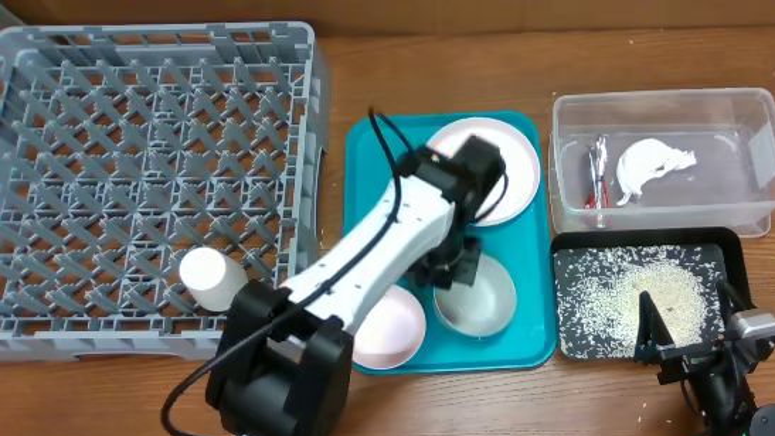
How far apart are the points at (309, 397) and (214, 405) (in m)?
0.090
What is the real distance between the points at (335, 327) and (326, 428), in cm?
9.4
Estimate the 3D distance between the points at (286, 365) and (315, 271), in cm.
7.8
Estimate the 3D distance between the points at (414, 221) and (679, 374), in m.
0.332
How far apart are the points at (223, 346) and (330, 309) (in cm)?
8.5
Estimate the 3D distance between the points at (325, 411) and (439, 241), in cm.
19.6
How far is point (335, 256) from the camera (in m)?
0.511
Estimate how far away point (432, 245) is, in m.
0.594
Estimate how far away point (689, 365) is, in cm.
67.2
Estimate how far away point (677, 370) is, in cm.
67.6
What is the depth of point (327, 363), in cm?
45.0
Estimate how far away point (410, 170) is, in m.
0.597
